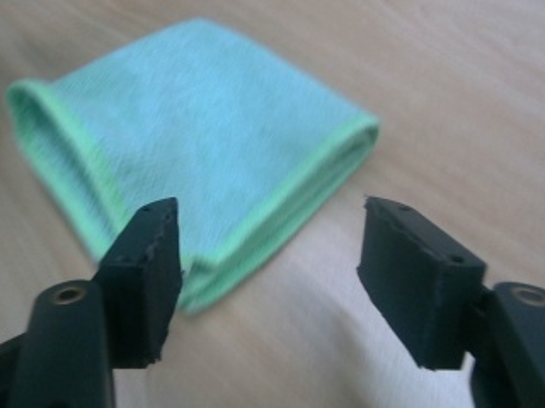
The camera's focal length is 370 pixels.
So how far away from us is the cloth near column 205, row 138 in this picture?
0.167 m
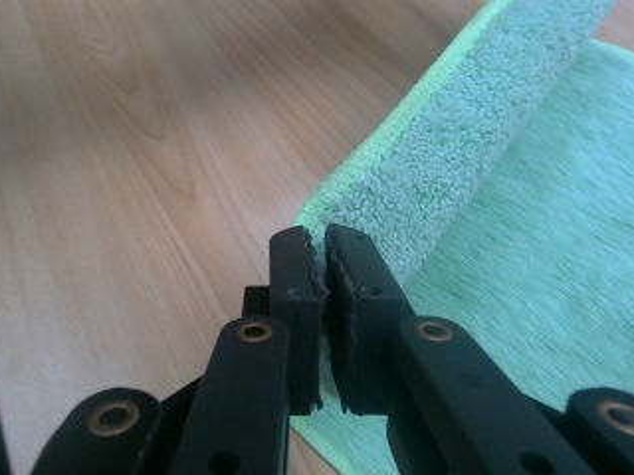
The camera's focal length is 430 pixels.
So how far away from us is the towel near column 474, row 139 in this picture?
0.165 m
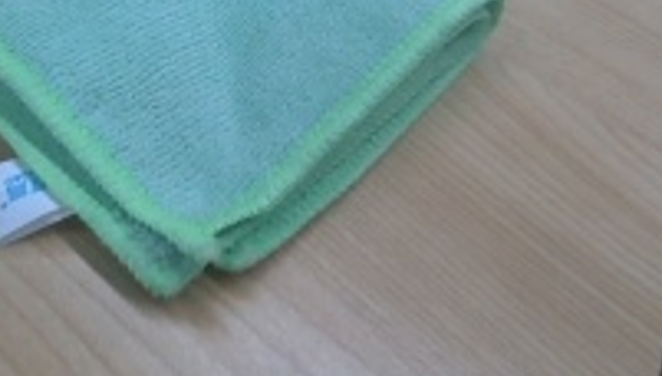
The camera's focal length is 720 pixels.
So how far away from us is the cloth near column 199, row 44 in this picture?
0.185 m
